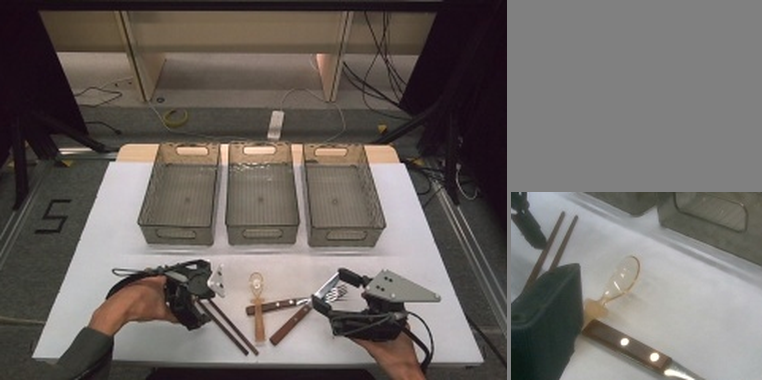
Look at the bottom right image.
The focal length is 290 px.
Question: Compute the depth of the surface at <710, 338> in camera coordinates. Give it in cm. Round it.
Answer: Approx. 22 cm

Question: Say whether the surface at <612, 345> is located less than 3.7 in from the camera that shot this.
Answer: Nope

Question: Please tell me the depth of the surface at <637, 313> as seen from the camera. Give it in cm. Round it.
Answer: Approx. 26 cm

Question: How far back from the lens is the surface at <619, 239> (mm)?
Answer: Approx. 340 mm

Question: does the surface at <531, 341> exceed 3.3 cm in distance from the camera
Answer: Yep

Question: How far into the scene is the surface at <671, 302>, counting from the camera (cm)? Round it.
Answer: Approx. 26 cm

